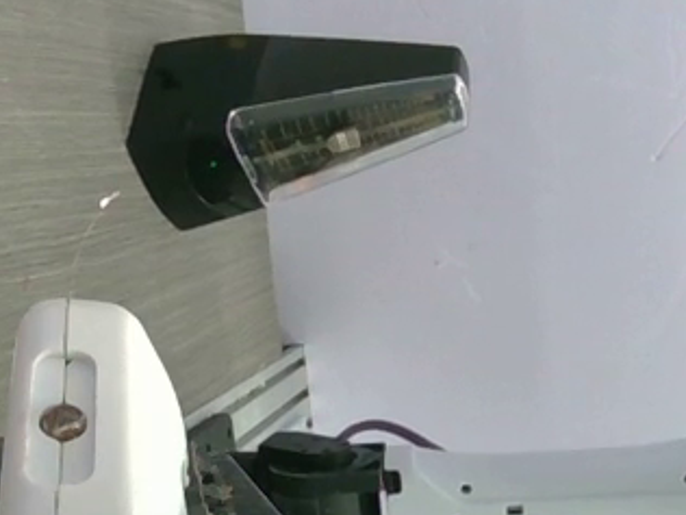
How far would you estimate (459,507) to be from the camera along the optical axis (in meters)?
0.524

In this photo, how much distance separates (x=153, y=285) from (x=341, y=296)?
0.281 meters

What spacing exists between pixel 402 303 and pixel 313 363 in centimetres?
9.9

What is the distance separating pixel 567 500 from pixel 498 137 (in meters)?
0.378

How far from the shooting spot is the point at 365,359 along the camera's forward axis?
2.836ft

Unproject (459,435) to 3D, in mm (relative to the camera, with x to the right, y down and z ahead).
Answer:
(98, 158, 854)

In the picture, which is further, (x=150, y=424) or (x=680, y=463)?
(x=680, y=463)

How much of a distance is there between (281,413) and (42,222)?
15.10 inches

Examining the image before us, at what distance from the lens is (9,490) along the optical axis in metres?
0.089

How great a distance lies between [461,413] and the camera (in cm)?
85.1

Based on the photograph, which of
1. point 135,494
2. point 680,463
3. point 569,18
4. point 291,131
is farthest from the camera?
point 569,18

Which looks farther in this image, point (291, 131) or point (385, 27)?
point (385, 27)

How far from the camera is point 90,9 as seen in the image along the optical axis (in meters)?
0.562

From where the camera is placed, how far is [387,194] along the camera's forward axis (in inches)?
33.24

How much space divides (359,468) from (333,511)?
28 mm

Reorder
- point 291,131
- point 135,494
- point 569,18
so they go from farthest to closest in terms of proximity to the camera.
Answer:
point 569,18 → point 291,131 → point 135,494

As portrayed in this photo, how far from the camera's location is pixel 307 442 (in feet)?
1.837

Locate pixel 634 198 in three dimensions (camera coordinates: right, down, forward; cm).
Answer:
(22.1, -4.3, 80.5)

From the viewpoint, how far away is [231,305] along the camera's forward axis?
2.419ft

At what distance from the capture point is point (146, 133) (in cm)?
60.0

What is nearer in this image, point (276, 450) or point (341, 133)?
point (276, 450)

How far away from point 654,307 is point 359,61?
0.352m

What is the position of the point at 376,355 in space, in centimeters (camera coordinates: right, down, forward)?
(2.7, 8.8, 86.2)
